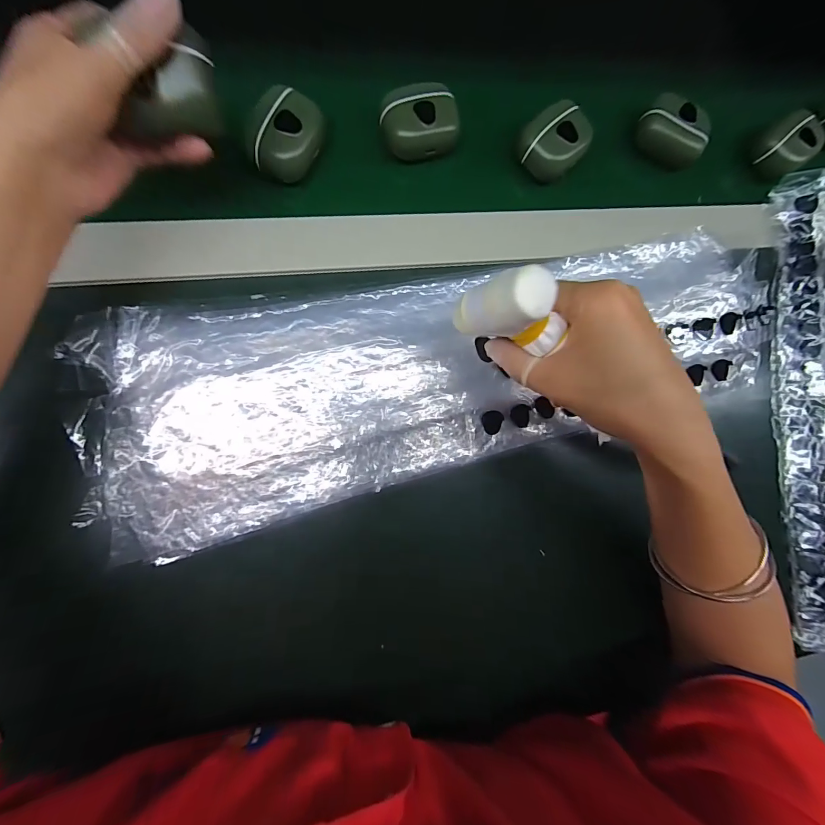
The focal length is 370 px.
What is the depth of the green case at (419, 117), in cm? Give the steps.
Edges: (378, 122), (460, 122)
Real size: about 6.1 cm
Size in pixels = 460 - 378 = 82 px
Distance from the camera = focal length * real size / size in pixels = 370 * 6.1 / 82 = 27.5 cm
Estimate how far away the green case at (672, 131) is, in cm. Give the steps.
Edges: (641, 114), (704, 150)
Real size: about 6.2 cm
Size in pixels = sqrt((704 - 641)^2 + (150 - 114)^2) = 73 px
Distance from the camera = focal length * real size / size in pixels = 370 * 6.2 / 73 = 31.4 cm
